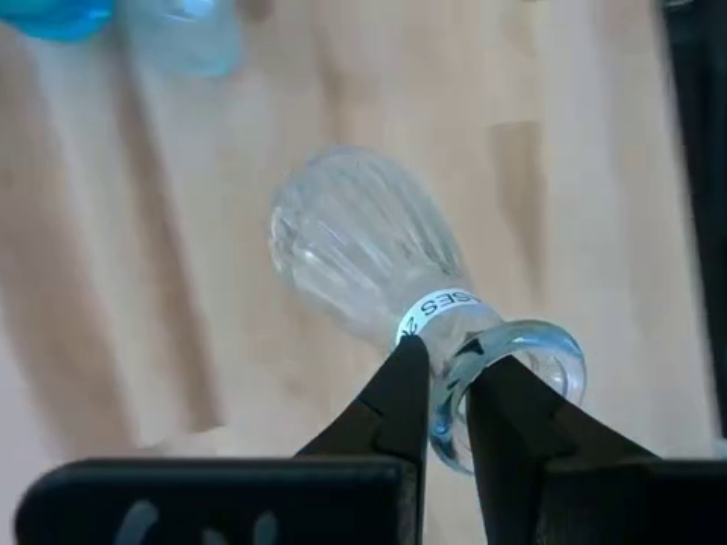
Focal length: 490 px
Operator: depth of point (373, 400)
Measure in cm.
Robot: 7.3cm
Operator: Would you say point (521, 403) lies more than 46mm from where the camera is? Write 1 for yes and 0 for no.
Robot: 1
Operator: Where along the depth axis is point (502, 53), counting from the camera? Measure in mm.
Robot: 284mm
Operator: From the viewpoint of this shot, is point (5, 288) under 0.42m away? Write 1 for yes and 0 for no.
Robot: 1
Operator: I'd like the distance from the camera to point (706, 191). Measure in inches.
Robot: 12.3in
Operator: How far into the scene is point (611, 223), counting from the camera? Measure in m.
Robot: 0.302m
